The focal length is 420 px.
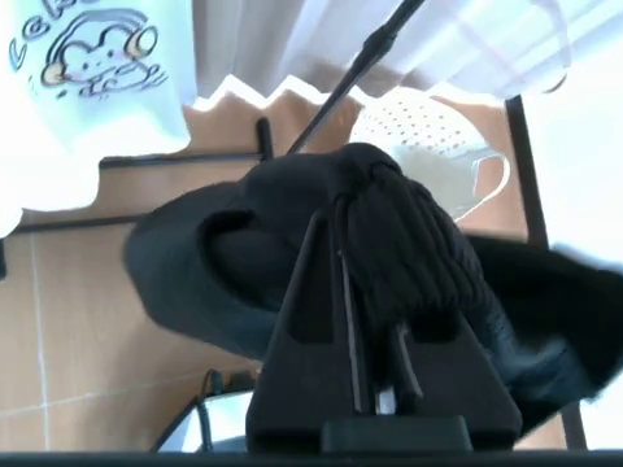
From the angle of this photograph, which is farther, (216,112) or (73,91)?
(216,112)

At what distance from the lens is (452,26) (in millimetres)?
1064

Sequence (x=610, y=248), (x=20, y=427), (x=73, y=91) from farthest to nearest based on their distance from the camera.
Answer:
1. (x=610, y=248)
2. (x=20, y=427)
3. (x=73, y=91)

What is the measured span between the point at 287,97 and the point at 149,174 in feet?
1.658

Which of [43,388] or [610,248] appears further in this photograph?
[610,248]

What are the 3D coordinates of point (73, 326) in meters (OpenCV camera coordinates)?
(-0.637, 0.248, 1.143)

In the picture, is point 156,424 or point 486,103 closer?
point 156,424

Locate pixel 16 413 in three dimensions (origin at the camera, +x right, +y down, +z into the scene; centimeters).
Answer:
(-74.8, 45.6, 108.2)

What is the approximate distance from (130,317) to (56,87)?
776mm

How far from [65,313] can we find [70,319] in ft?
0.072

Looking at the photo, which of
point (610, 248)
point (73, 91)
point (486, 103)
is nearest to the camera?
point (73, 91)

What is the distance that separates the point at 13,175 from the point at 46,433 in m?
0.873

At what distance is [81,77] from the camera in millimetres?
565

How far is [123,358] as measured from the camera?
1.167m

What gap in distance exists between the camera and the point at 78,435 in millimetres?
1114

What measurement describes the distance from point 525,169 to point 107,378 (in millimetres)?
1603

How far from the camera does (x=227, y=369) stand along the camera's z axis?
1.238 metres

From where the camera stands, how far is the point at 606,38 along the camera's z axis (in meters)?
1.216

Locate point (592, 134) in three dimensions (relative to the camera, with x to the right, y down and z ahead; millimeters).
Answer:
(920, -326, 1349)

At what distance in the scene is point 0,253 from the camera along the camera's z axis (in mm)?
1103

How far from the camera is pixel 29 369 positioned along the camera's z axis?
1102mm

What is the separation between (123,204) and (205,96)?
1.286ft

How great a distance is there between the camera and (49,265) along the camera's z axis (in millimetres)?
1144
